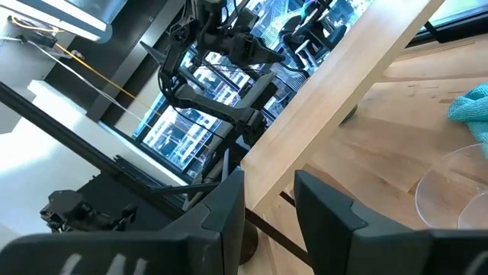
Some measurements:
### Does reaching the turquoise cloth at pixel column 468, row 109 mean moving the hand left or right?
Looks like right.

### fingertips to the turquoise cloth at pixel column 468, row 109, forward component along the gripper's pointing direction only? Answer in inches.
Roughly 6.6 inches ahead of the tips.

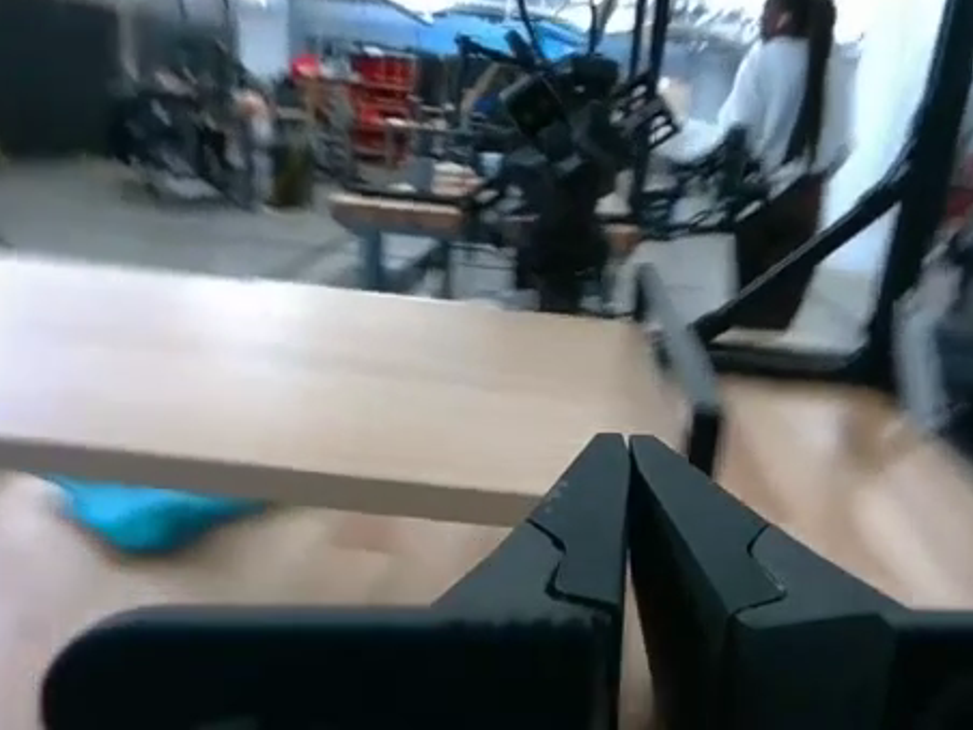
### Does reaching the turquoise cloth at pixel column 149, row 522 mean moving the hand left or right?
Looks like left.

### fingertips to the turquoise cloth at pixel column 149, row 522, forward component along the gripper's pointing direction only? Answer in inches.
Roughly 9.2 inches ahead of the tips.

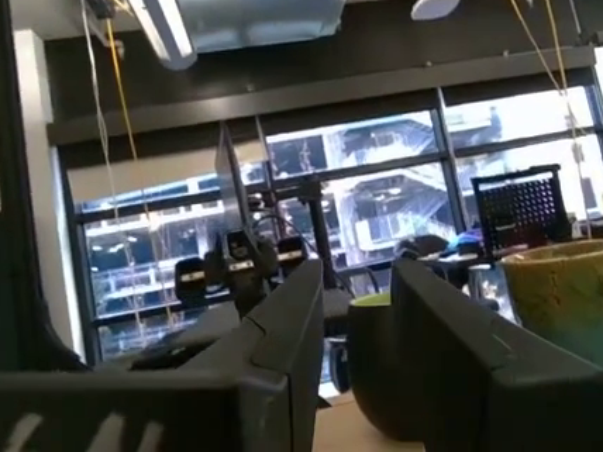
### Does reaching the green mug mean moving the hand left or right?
Looks like right.

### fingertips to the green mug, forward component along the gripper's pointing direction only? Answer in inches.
Roughly 8.5 inches ahead of the tips.

